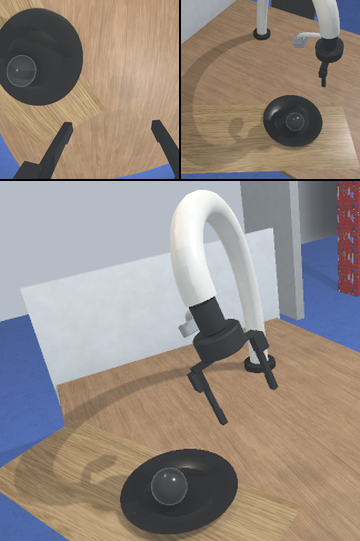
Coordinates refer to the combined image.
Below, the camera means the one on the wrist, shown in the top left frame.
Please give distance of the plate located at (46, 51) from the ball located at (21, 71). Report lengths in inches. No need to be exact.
approximately 3 inches
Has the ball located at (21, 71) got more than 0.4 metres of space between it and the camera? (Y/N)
N
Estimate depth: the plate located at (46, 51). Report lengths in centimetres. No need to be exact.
approximately 26 centimetres
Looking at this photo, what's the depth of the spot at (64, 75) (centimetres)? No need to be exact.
approximately 28 centimetres
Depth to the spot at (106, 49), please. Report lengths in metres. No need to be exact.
approximately 0.27 metres
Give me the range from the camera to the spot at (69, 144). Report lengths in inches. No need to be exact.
approximately 15 inches
